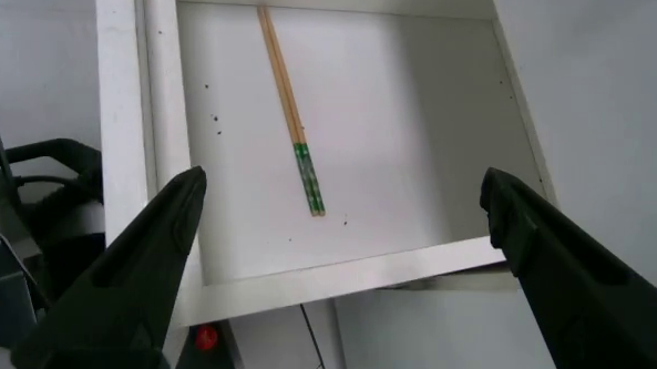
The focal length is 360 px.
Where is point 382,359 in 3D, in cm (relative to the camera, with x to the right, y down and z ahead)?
(6.6, 21.4, 43.7)

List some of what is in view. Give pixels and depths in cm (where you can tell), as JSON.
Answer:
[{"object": "green-tipped chopsticks", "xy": [295, 121], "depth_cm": 37.6}, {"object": "drawer", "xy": [156, 154]}]

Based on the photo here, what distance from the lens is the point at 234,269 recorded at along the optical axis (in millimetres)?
324

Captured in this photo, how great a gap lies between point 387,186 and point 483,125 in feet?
0.53

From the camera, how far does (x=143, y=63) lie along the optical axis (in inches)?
7.28

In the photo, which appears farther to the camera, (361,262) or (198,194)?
(361,262)

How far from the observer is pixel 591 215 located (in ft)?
0.65

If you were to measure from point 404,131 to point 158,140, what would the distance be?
0.28m

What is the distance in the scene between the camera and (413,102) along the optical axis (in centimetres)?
42.7

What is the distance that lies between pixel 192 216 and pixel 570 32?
22.1 cm

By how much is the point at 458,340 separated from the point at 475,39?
37.7 cm

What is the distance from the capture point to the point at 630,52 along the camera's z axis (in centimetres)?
17.7

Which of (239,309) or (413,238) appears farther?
(413,238)

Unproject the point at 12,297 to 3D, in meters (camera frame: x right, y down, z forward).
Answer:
(-0.200, 0.071, 0.219)

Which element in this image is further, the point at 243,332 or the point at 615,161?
the point at 243,332

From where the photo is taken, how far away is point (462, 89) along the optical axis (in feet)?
1.48

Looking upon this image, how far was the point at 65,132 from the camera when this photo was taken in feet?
2.17

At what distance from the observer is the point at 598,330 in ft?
0.23
